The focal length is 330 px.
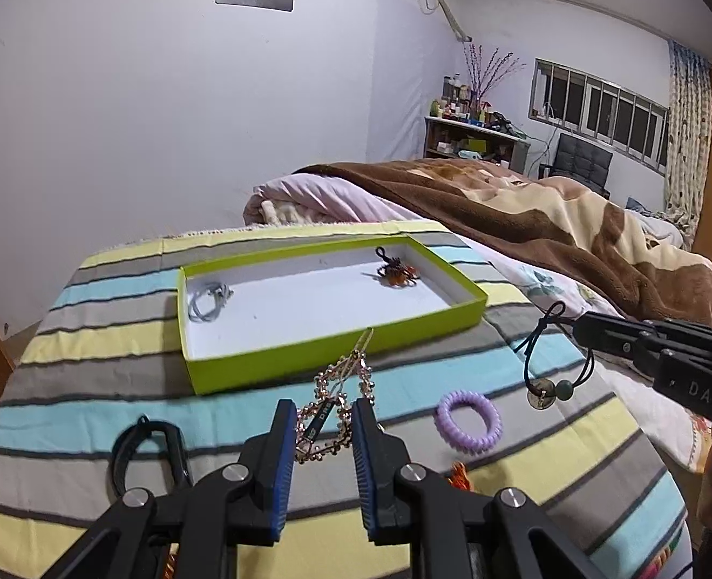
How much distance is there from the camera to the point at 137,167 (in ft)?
3.243

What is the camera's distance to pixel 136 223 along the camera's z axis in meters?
1.075

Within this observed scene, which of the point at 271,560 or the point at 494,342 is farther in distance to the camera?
the point at 494,342

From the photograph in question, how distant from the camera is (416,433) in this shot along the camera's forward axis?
21.3cm

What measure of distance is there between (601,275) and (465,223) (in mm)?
349

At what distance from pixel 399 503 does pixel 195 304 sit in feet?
0.974

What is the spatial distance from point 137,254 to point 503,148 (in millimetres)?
2504

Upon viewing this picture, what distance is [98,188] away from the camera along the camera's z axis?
35.29 inches

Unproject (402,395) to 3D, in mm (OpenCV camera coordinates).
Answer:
(37, 80, 243)

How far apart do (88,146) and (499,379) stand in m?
1.312

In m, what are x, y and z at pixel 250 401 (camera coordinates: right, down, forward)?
(-0.075, 0.080, 0.220)

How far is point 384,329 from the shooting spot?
0.263 metres

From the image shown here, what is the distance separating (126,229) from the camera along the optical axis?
1.050m

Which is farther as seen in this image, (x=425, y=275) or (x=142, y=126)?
(x=142, y=126)

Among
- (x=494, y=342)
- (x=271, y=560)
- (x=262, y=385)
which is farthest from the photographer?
(x=494, y=342)

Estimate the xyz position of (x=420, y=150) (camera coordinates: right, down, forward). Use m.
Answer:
(0.517, -1.079, 2.400)

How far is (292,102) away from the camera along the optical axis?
139.2 centimetres

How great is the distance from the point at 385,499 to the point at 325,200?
686mm

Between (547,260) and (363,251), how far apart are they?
460 millimetres

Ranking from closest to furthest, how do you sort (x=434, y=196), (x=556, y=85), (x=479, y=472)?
(x=479, y=472), (x=434, y=196), (x=556, y=85)

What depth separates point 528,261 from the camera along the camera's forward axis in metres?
0.632

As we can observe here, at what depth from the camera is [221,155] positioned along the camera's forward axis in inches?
49.15

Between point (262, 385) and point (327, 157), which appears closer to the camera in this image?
point (262, 385)
